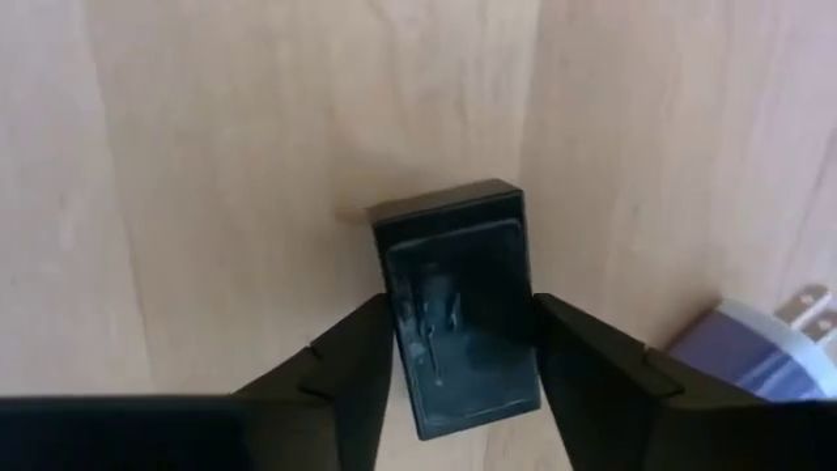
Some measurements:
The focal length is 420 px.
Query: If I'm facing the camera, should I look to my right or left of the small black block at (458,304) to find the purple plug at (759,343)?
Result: left
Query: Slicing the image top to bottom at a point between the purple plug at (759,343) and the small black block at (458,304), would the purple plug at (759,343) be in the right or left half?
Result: right
